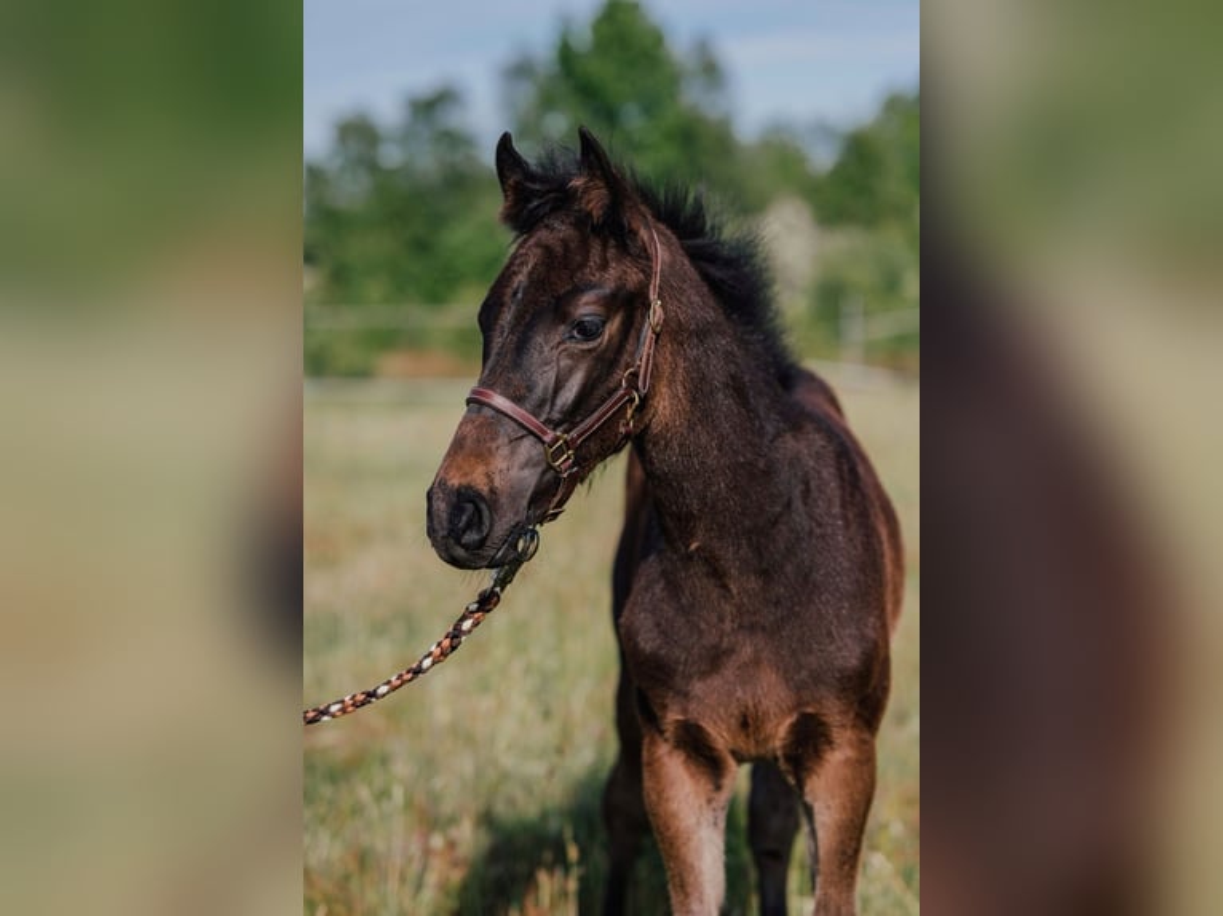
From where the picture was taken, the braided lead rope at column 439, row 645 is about 6.1 ft away.
